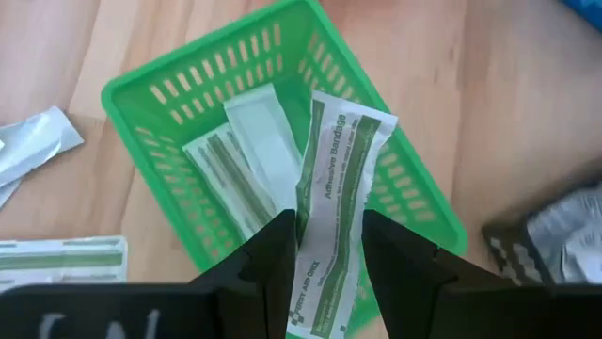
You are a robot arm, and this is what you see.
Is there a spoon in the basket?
No, there is no spoon in the basket.
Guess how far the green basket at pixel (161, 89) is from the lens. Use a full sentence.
The z-distance from the camera to the green basket at pixel (161, 89) is 14.9 centimetres.
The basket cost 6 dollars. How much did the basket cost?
6 dollars
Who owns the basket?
The photo can't show who owns the basket.
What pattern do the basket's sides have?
Rows of small slots
